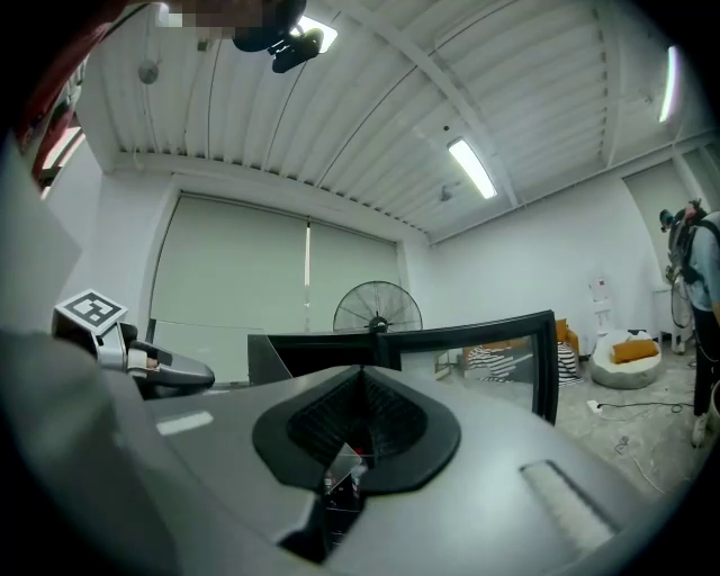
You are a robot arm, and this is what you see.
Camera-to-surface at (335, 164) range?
The surface at (335, 164) sits about 1.75m away.
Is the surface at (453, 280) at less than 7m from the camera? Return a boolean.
True
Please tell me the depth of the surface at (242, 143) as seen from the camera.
It's roughly 1.26m from the lens.
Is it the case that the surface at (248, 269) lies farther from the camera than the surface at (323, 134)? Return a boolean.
True
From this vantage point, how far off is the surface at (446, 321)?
Somewhere near 3.09m.
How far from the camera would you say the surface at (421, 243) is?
It's about 3.35m away.
